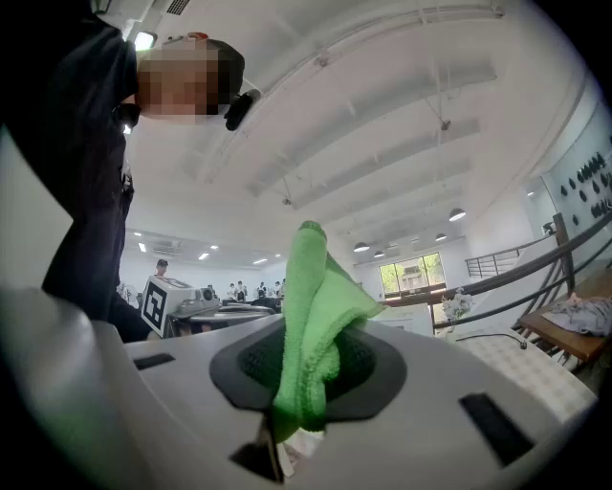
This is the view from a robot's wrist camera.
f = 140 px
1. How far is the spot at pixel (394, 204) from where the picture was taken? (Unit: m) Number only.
4.39
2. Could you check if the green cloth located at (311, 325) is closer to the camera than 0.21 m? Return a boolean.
True
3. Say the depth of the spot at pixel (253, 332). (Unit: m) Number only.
0.07
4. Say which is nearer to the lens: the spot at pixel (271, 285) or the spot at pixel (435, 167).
spot at pixel (435, 167)
